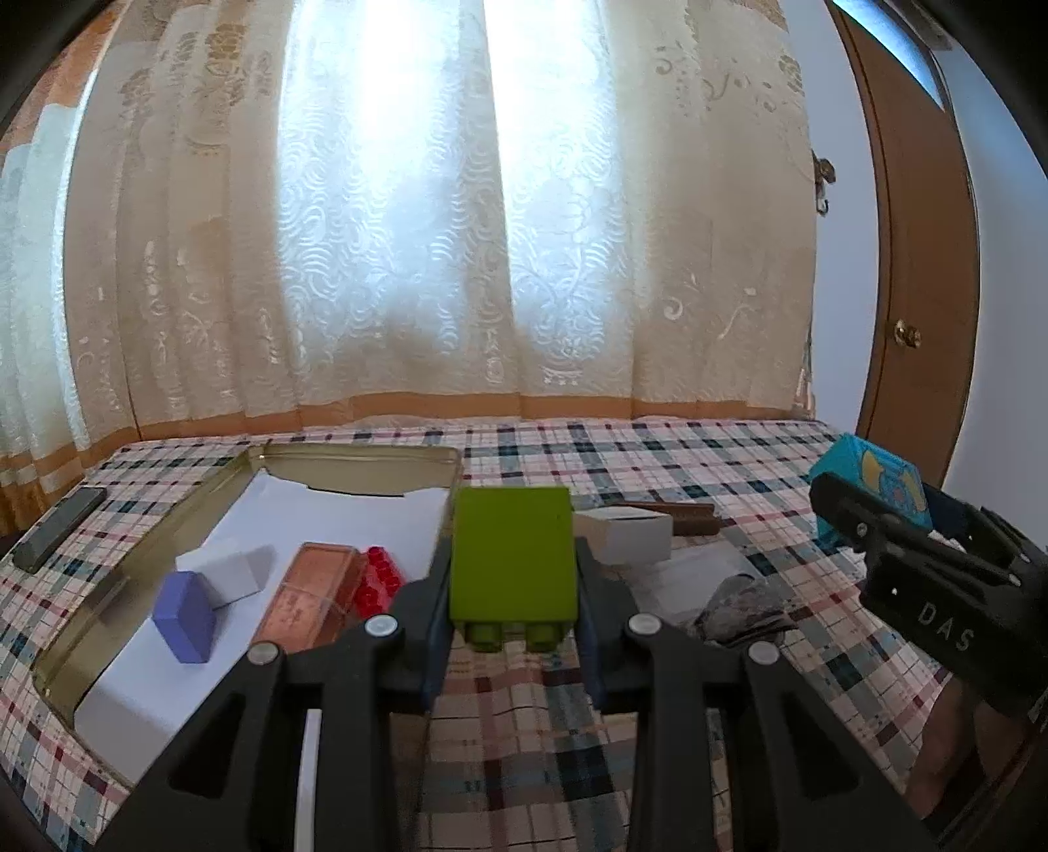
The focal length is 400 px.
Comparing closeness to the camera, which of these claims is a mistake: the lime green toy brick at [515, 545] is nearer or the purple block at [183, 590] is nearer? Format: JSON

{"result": "the purple block is nearer"}

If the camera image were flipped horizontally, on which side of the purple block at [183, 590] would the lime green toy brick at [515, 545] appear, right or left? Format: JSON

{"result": "left"}

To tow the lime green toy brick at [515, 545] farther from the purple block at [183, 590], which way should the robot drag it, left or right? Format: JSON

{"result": "right"}

